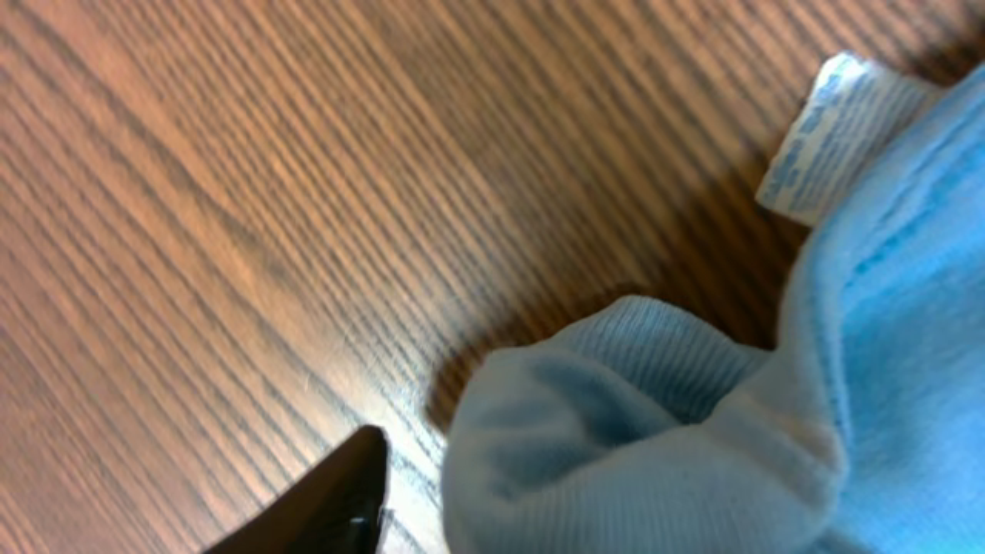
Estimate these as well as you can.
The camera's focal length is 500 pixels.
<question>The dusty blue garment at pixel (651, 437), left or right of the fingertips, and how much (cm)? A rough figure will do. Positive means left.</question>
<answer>-3</answer>
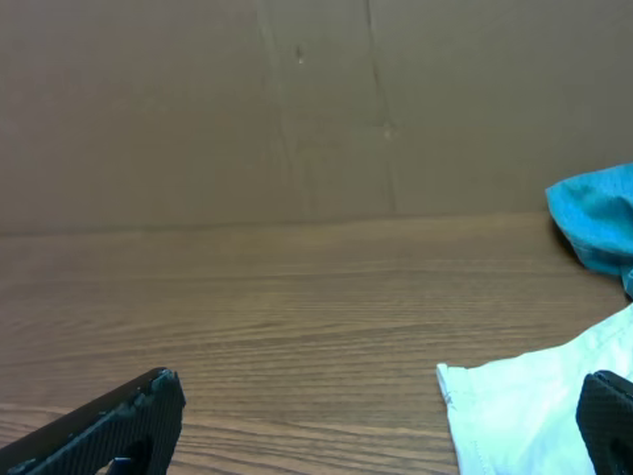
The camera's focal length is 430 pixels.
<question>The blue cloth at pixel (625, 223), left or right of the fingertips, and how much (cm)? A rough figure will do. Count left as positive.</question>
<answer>-25</answer>
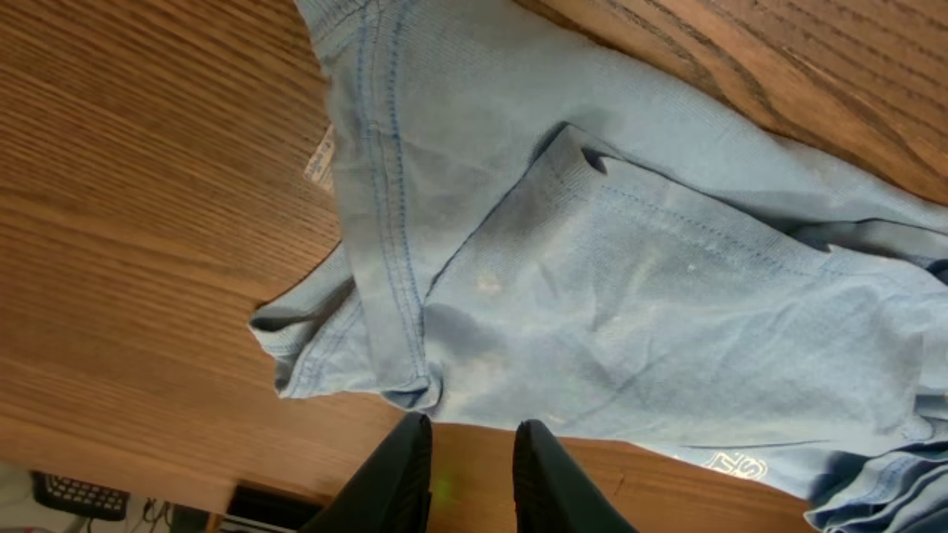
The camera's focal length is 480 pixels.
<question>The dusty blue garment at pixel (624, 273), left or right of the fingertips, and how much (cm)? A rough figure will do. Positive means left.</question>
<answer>-5</answer>
